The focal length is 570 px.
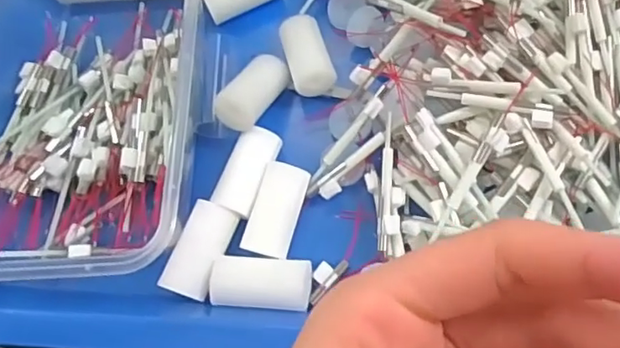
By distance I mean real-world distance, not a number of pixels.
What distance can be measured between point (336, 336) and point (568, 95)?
164 mm

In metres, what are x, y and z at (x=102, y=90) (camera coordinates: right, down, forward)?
(-0.100, -0.041, 0.282)

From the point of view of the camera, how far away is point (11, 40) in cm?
30.6

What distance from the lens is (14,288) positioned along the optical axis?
265 mm

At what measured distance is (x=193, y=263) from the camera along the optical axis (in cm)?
25.3

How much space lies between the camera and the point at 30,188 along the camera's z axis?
10.62 inches

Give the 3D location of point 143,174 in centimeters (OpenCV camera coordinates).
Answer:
(-7.3, 0.0, 25.7)

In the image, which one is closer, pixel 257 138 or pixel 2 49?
pixel 257 138

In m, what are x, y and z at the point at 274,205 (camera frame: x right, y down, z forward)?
(-0.015, 0.013, 0.258)

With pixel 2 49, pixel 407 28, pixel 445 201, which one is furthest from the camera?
pixel 2 49

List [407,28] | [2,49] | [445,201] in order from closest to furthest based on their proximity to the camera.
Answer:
[445,201] → [407,28] → [2,49]

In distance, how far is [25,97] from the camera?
0.282 meters

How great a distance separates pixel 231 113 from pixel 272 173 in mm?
32

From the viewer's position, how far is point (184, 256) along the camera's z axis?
0.254m

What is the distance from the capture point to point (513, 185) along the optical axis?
23.5 centimetres

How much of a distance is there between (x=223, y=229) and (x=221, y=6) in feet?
0.388

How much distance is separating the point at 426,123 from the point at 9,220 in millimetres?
190

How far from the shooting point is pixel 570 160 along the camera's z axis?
9.10 inches

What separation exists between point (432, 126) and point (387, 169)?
2.8 centimetres

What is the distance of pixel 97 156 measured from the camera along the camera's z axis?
10.45 inches

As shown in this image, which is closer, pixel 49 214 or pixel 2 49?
pixel 49 214

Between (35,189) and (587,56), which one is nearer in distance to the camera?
(587,56)
